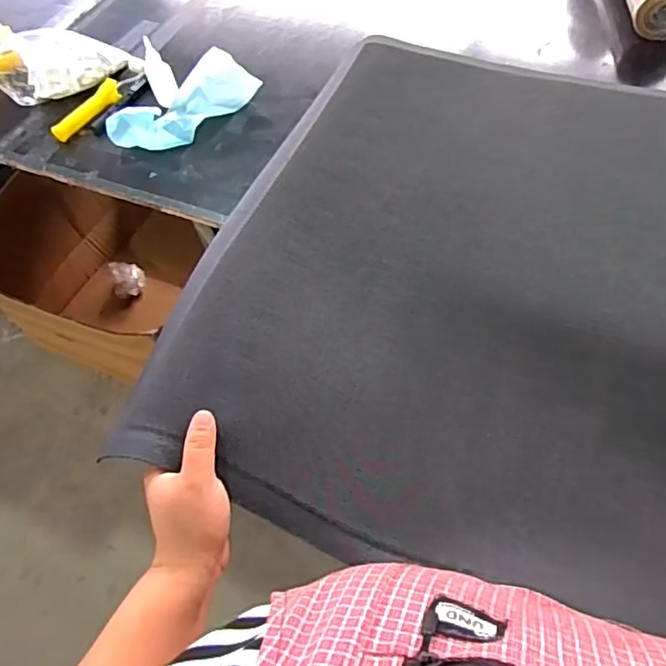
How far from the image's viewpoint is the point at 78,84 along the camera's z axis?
0.952 metres

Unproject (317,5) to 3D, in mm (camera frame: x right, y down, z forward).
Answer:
(-35, -715, 1149)

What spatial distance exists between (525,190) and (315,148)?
0.977ft

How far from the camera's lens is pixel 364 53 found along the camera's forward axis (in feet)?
2.935

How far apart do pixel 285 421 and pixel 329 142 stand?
0.426m

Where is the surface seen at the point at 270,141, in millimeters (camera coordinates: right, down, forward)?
(-98, -303, 860)

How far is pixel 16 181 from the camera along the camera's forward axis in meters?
1.534

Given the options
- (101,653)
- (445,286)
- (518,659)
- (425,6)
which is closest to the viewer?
(518,659)

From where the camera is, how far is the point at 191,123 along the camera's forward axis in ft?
2.849

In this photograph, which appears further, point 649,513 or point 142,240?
point 142,240

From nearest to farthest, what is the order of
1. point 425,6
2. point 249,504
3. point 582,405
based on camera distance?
point 249,504 → point 582,405 → point 425,6

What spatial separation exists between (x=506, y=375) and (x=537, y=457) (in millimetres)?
89

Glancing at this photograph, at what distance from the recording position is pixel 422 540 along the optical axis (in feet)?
1.728

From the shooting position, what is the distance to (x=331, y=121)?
2.614 ft

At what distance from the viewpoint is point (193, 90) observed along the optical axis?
0.899 metres

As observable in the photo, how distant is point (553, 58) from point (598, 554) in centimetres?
77.9

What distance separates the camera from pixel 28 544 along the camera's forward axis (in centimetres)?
152.2

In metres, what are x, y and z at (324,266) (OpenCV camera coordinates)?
(-0.009, -0.079, 0.654)

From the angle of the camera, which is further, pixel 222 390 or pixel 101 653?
pixel 222 390

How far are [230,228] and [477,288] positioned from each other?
0.305 metres

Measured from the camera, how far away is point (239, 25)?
40.23 inches

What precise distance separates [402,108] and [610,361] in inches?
18.49

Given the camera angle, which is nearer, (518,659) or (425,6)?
(518,659)
